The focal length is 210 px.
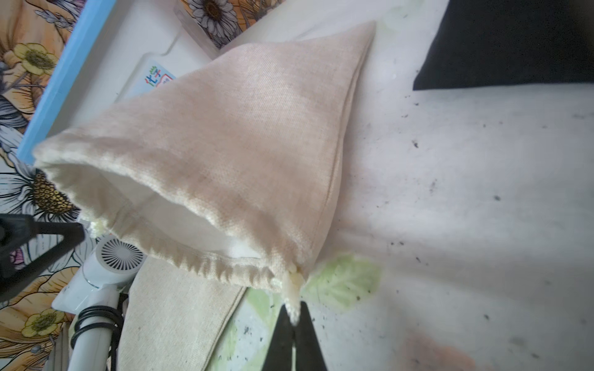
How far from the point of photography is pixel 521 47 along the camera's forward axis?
0.108 m

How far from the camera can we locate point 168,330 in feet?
0.724

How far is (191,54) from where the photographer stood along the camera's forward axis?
0.301 m

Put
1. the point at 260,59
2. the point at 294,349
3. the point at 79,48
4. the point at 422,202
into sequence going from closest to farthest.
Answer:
the point at 294,349
the point at 422,202
the point at 260,59
the point at 79,48

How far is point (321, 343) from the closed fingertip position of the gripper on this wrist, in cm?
4.7

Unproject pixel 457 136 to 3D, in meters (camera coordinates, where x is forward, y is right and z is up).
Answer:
(0.117, 0.093, 0.030)

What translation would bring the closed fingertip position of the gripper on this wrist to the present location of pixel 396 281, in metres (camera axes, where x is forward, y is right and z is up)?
(0.016, 0.056, 0.007)

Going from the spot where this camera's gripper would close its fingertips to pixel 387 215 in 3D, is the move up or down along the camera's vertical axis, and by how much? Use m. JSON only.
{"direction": "up", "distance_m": 0.038}

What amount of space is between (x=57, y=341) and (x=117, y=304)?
1.282ft

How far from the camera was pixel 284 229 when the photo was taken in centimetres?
10.8

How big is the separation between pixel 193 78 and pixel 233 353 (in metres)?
0.195

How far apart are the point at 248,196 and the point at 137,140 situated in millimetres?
61

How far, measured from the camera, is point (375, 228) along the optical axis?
127 mm

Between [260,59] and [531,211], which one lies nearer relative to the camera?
[531,211]

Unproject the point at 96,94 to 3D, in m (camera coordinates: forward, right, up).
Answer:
(0.285, -0.267, 0.128)

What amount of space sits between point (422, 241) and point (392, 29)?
17.0cm

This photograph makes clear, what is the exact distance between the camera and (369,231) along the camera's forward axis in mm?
129

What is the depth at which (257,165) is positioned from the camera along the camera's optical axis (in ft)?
0.387

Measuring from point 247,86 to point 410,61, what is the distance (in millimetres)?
122

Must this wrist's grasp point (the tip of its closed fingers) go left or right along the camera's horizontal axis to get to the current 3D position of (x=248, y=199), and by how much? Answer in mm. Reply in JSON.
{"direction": "left", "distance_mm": 22}

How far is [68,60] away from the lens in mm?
252

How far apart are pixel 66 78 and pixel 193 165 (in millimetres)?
304

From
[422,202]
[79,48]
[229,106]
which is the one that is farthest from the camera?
[79,48]

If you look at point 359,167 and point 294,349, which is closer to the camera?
point 294,349

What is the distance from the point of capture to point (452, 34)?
0.134 metres

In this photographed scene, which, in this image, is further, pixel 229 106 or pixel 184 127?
pixel 229 106

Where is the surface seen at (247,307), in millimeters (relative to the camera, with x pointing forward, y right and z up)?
(168, -35, -86)
